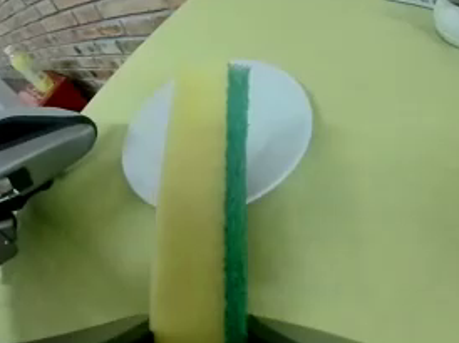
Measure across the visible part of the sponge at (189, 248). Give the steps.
Real size ≈ 3.4 cm
Edges: (157, 248), (245, 249)
Apparent size = √((245 - 157)² + (249 - 248)²) = 88 px
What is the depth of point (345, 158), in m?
0.160
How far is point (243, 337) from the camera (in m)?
0.083
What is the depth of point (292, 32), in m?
0.236
